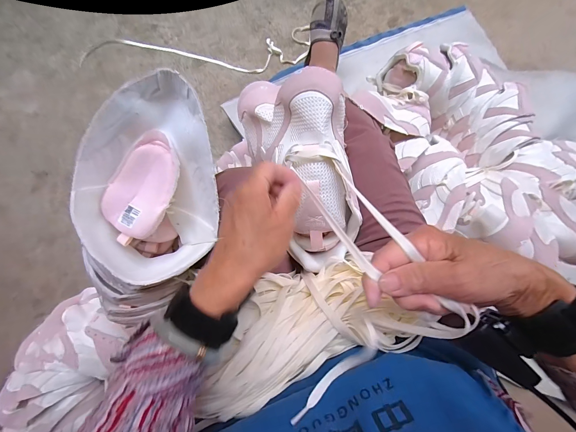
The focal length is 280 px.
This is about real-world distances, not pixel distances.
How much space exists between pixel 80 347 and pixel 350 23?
3.478ft

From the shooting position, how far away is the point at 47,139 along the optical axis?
2.537ft

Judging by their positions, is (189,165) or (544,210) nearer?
(189,165)

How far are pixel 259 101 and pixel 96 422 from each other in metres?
0.38

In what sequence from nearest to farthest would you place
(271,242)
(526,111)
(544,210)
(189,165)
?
(271,242)
(189,165)
(544,210)
(526,111)

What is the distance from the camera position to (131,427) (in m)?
0.18

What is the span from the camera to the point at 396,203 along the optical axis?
370 millimetres

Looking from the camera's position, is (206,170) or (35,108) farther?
(35,108)

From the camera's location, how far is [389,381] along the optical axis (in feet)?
0.80

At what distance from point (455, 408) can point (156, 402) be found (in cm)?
22.0

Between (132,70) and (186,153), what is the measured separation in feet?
2.23

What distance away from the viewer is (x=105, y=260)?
1.051ft

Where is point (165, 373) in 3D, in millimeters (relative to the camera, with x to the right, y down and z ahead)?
(-85, 109, 194)

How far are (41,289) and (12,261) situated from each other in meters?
0.12

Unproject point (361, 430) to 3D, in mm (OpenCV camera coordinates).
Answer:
(57, 168, 218)

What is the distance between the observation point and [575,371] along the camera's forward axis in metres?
0.21

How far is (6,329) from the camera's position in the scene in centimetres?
69.0

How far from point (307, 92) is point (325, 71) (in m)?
0.03

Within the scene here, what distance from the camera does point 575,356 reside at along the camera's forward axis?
211mm

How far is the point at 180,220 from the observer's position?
0.38 m

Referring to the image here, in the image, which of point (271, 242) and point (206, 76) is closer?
point (271, 242)

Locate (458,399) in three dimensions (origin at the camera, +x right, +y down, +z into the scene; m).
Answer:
(0.134, 0.145, 0.221)

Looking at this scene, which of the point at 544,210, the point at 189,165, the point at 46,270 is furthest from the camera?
the point at 46,270
